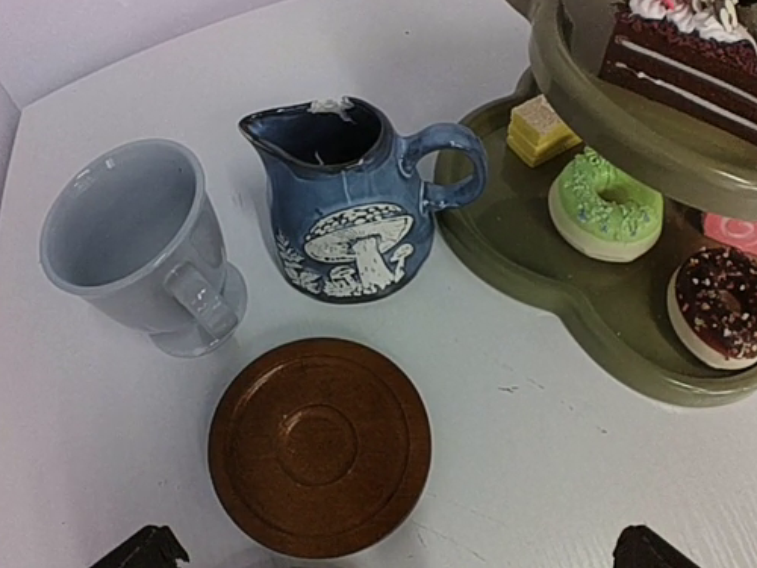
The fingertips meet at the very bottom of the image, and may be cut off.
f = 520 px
What side-to-side motion aligns the claw with the green doughnut located at <606, 214>? Roughly is fine. Don't use digits. right four inches
What side-to-side motion aligns the claw with the chocolate cake slice located at <680, 49>? Roughly is fine. Don't use digits. right four inches
What side-to-side motion aligns the claw with the pale blue cup located at <132, 244>? Roughly is fine. Don't use digits. left five inches
What side-to-side motion aligns the claw with the chocolate donut located at <724, 297>? Roughly is fine. Don't use digits. right seven inches
How far forward of the tool tip is the chocolate donut located at <724, 297>, along the tool axis? Roughly is fine. Don't use digits. six inches
What is the up/down distance the TCP must travel in the tool frame to align with the chocolate cake slice located at <680, 49>? Roughly is fine. Don't use digits. up four inches
